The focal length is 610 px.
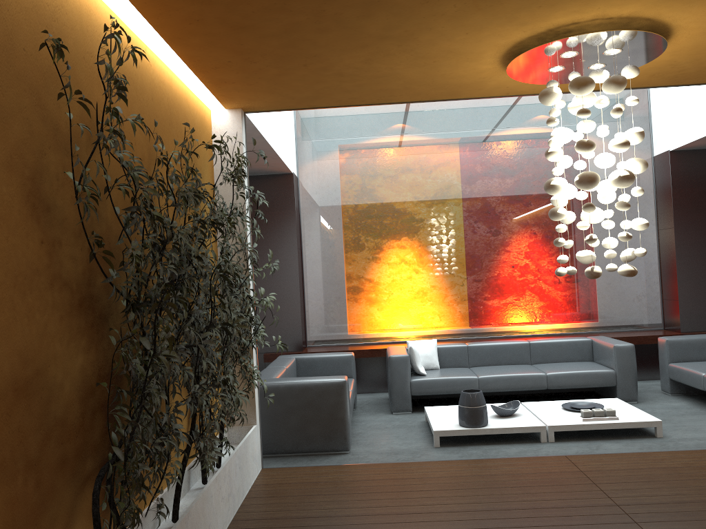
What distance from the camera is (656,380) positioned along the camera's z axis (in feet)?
26.2

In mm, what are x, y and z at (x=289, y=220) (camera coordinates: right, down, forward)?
(-856, -597, 8207)

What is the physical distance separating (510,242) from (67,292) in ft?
22.8

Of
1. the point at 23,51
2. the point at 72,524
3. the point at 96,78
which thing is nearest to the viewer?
the point at 23,51

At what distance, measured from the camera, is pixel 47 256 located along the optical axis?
2.39 m

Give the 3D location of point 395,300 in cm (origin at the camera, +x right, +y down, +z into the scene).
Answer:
(60, 51, 862)

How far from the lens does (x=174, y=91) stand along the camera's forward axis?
162 inches

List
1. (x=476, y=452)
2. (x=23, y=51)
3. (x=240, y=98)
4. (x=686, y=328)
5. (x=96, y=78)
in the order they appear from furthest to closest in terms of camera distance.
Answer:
1. (x=686, y=328)
2. (x=476, y=452)
3. (x=240, y=98)
4. (x=96, y=78)
5. (x=23, y=51)

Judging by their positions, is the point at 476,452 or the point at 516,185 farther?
the point at 516,185

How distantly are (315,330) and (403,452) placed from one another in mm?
3511

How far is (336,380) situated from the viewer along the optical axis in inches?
214

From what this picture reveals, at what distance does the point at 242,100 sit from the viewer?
15.8 feet

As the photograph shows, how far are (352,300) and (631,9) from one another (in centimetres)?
575

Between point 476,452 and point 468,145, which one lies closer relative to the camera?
point 476,452

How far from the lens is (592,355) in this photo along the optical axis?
7.44 metres

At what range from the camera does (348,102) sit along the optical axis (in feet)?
16.5

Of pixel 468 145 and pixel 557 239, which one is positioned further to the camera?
pixel 468 145

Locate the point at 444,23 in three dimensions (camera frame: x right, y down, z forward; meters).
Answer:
(0.53, -1.39, 3.52)

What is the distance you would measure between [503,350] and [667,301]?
2650 millimetres

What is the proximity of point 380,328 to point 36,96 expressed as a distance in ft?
21.8

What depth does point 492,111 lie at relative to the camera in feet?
28.3

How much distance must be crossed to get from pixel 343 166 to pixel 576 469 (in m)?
5.32

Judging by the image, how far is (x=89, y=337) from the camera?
2.70 m
